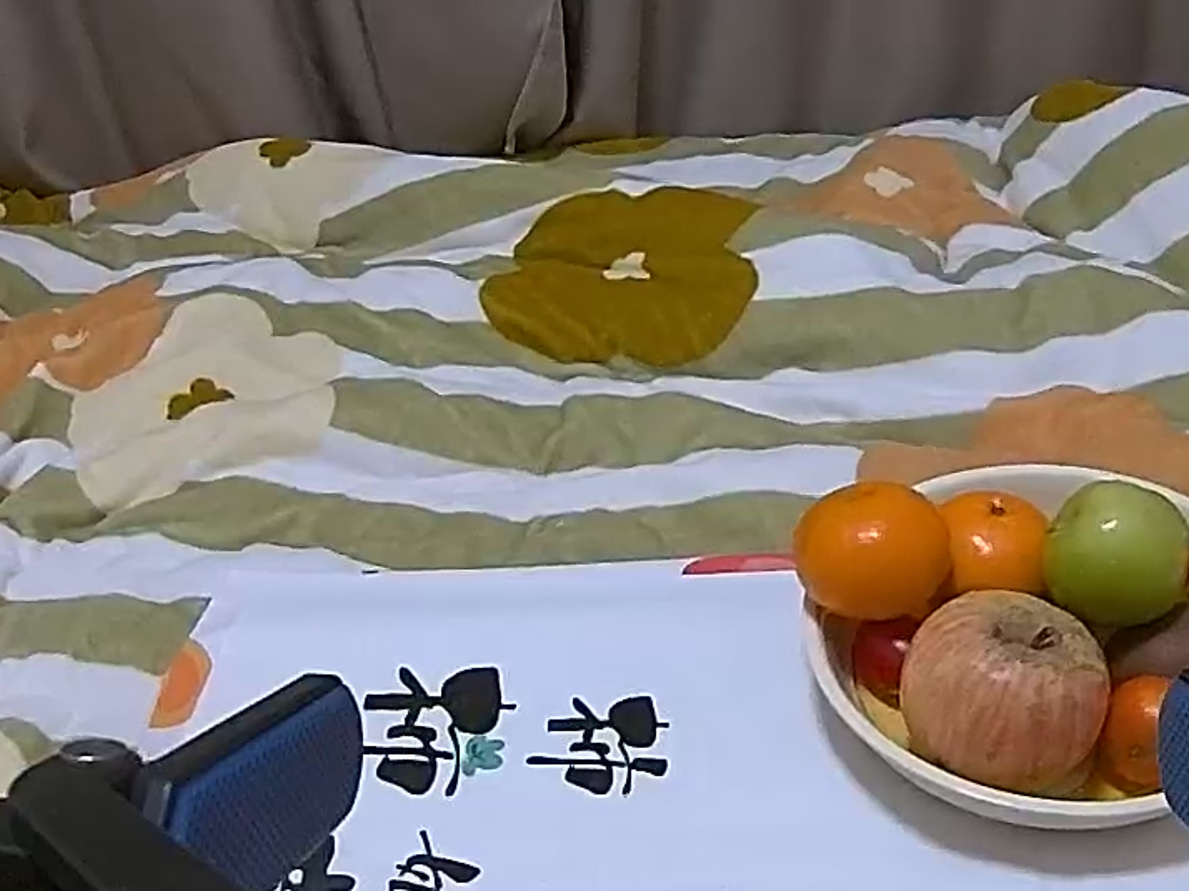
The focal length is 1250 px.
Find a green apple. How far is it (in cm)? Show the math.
Position in the image: (1114, 550)
Edges: (1117, 482), (1117, 627)
Size in the image = 627 − 482 = 145 px
Actual size ≈ 5.3 cm
Distance from the camera = focal length × actual size / size in the image = 1250 × 5.3 / 145 = 45.7 cm
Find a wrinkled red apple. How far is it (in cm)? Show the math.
Position in the image: (1006, 688)
Edges: (906, 656), (1102, 721)
Size in the image = √((1102 − 906)² + (721 − 656)²) = 206 px
Actual size ≈ 7.0 cm
Distance from the camera = focal length × actual size / size in the image = 1250 × 7.0 / 206 = 42.5 cm
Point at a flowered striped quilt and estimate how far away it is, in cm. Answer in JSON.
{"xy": [611, 313], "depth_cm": 109.4}
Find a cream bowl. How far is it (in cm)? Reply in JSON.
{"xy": [1021, 801], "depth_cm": 38.5}
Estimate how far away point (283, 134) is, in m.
1.43
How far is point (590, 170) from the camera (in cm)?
128.5
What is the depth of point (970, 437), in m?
0.93
